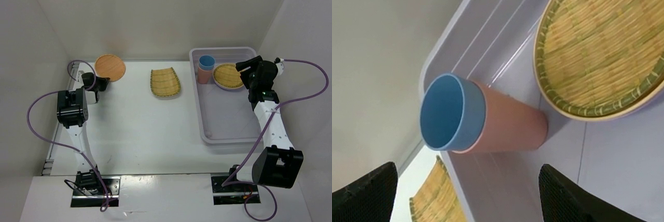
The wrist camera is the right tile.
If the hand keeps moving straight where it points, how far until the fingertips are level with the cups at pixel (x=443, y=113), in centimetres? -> Still 19.0 centimetres.
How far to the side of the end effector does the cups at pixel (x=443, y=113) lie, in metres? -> For the cups at pixel (x=443, y=113): 0.041 metres left.
